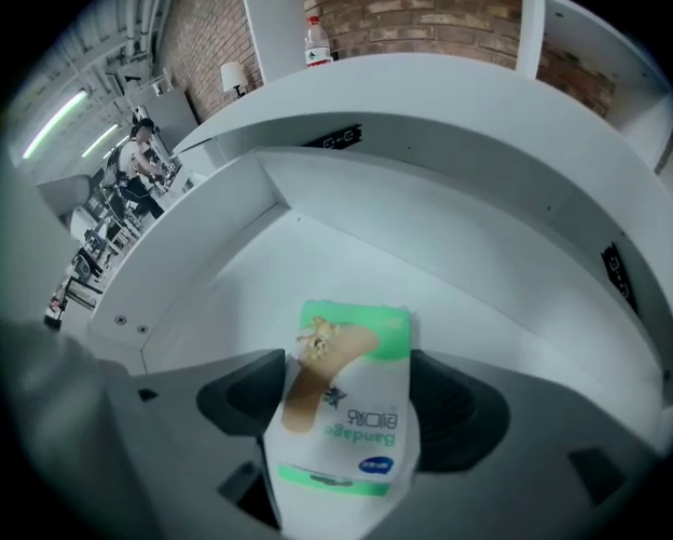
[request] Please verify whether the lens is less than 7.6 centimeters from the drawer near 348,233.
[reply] No.
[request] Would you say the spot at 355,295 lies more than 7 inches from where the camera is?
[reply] No.
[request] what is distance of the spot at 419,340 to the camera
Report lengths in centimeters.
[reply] 10.3 centimeters.
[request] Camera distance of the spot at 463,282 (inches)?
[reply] 4.3 inches.
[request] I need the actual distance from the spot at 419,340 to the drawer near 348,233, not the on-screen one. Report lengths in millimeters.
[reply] 119 millimeters.
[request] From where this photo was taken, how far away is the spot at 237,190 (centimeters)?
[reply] 16.8 centimeters.
